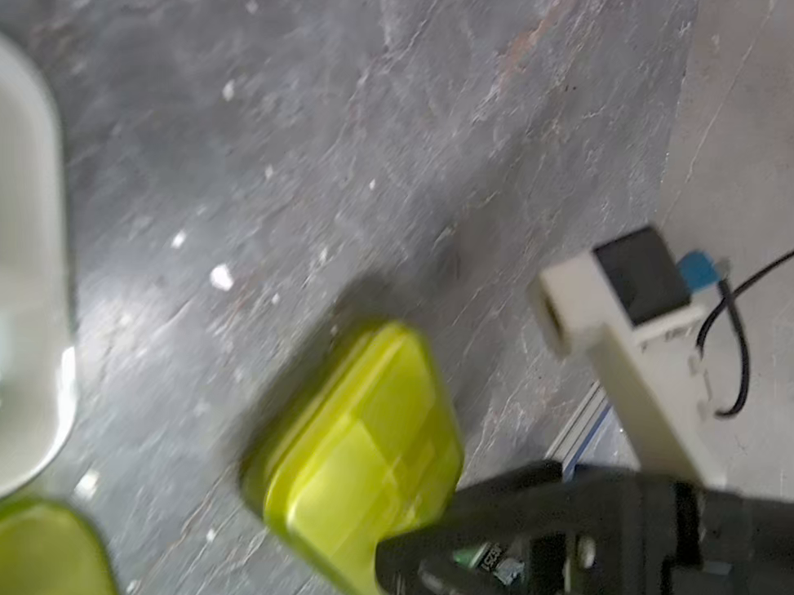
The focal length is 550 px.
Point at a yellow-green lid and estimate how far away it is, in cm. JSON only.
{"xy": [352, 470], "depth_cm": 15.8}
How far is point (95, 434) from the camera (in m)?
0.11
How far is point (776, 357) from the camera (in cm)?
47.0
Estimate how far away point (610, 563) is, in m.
0.14
